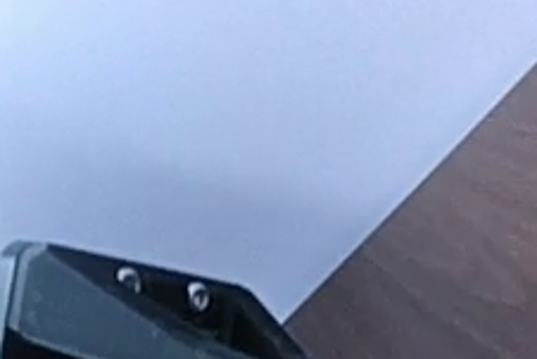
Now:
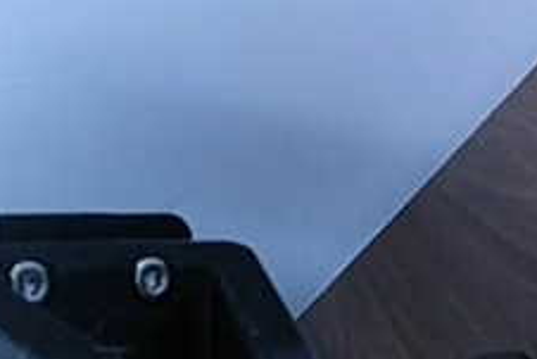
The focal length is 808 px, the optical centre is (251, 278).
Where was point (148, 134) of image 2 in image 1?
[92, 198]
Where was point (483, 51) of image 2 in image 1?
[414, 124]
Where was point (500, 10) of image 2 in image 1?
[431, 86]
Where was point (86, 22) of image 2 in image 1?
[37, 89]
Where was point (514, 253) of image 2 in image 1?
[432, 320]
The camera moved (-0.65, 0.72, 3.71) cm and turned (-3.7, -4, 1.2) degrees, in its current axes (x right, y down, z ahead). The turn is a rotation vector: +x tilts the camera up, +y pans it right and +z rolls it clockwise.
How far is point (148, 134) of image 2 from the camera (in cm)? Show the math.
Match in image 1: (92, 198)
Lens distortion: small
Without the rotation = (92, 198) rotated by (3.7, 4, -1.2) degrees = (147, 149)
Shift in y = 149 - 134 = 15 px
Pixels from centre = 149 - 278 = -129 px
Depth = (focal length * move down - pixels from centre * move ahead) / shift = (808 * 0.72 - (-129) * 3.71) / 15 = (581.76 - (-478.59)) / 15 = 1060.35 / 15 = 70.7 cm
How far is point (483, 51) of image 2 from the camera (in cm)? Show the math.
Match in image 1: (414, 124)
Lens distortion: too large to triangulate
Estimated depth ~ 70.4 cm
